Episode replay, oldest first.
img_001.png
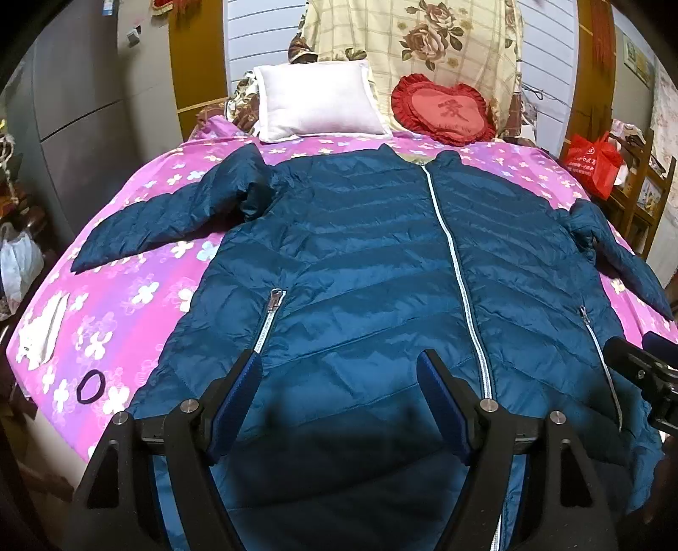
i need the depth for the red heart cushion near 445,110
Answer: approx. 81.3 cm
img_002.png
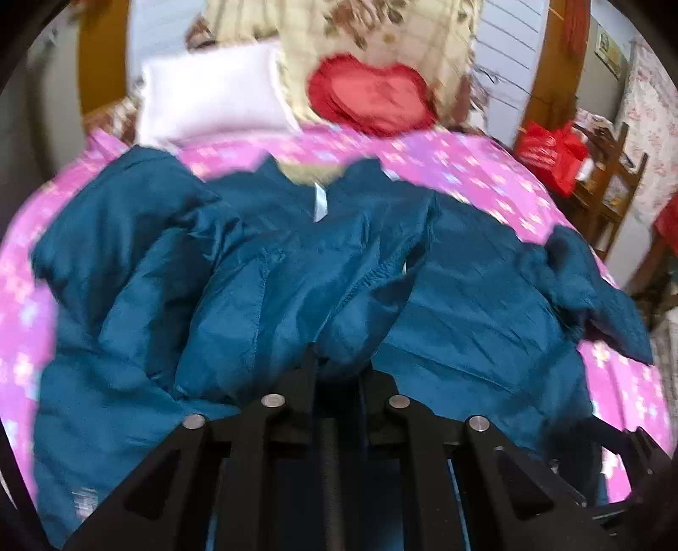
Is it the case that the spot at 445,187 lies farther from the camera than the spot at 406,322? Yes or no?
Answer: yes
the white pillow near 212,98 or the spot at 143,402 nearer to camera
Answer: the spot at 143,402
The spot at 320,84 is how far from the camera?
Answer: approx. 66.9 cm
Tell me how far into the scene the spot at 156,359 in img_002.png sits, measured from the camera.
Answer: approx. 13.4 cm
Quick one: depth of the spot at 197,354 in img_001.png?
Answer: approx. 18.1 cm
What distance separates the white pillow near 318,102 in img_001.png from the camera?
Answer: approx. 67.4 cm
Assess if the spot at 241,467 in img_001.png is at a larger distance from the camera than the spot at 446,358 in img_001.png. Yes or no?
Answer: no
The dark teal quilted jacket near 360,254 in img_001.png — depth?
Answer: approx. 26.7 cm
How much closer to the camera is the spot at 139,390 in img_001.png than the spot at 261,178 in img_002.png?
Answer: 15.7 cm
